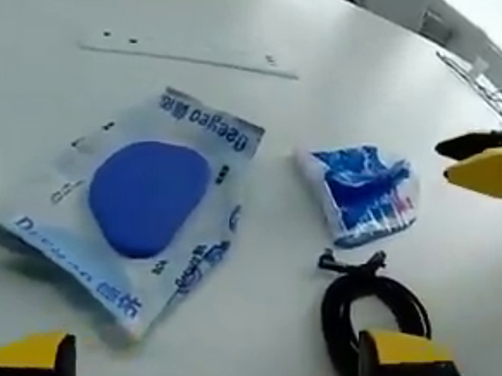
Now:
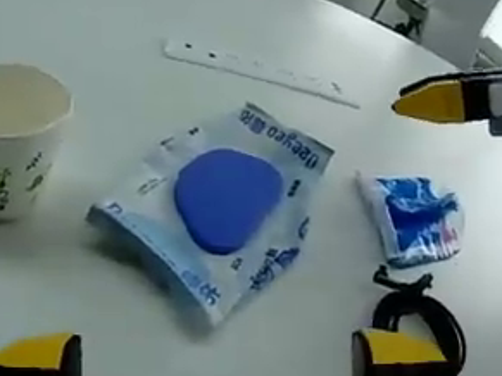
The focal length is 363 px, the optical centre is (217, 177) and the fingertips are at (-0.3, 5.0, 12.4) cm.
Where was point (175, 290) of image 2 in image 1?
[92, 306]
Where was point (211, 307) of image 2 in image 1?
[132, 320]
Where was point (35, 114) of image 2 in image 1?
out of view
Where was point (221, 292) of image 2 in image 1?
[143, 301]
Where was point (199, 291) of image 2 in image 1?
[118, 303]
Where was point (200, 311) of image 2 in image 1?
[119, 326]
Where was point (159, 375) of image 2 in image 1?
out of view
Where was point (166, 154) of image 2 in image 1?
[78, 155]
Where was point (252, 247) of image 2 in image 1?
[177, 246]
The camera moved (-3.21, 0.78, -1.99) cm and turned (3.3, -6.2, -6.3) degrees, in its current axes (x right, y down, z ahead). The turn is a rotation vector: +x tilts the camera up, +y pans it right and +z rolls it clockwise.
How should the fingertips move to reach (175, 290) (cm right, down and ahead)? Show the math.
Same point in image 1: (92, 306)
Lens distortion: too large to triangulate
Depth by eye ≈ 21.3 cm
Right of the camera ≈ -2.6 cm
Down from the camera ≈ 6.9 cm
Offset = (right, down, depth) - fingertips = (-2.6, 6.9, 21.3) - (-0.3, 5.0, 12.4) = (-2.3, 1.9, 8.9) cm
Is that point where the fingertips would close? no
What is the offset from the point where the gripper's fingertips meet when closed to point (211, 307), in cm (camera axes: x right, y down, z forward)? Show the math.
Same point in image 1: (132, 320)
Lens distortion: too large to triangulate
Depth by eye ≈ 20.5 cm
Right of the camera ≈ -0.3 cm
Down from the camera ≈ 7.7 cm
Offset = (right, down, depth) - fingertips = (-0.3, 7.7, 20.5) - (-0.3, 5.0, 12.4) = (0.0, 2.7, 8.1) cm
Is that point where the fingertips would close? no
